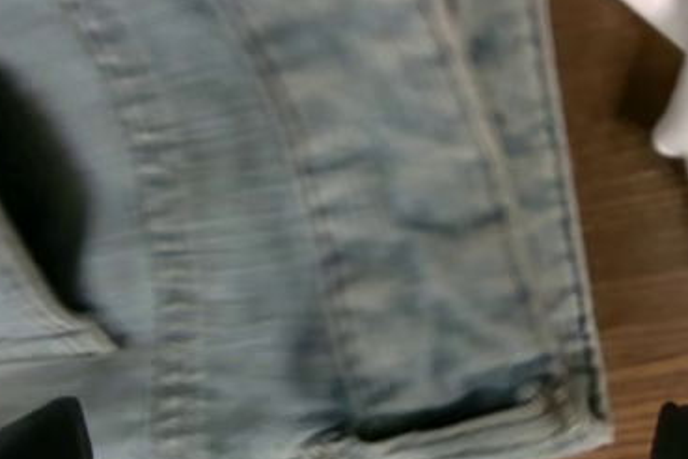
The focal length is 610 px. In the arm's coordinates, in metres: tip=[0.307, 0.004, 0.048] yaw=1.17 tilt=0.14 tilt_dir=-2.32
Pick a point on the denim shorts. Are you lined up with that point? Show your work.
Denim shorts: at (185, 194)
Where the gripper would land: (411, 290)
Error right in the picture ~ -0.054 m
Error up in the picture ~ 0.017 m
Picture right, in the arm's axes = (cos(yaw), sin(yaw)) = (cos(1.17), sin(1.17)) = (0.390, 0.921)
Picture up, in the arm's axes = (-sin(yaw), cos(yaw)) = (-0.921, 0.390)
Move = error right * picture right + error up * picture up = -0.054 * (0.390, 0.921) + 0.017 * (-0.921, 0.390) = (-0.037, -0.043) m
New position = tip + move = (0.307, 0.004) + (-0.037, -0.043) = (0.270, -0.039) m
Distance to move = sqrt((-0.037)**2 + (-0.043)**2) = 0.057 m
Lined up (within 0.02 m)? 0.057 >= 0.02, so no
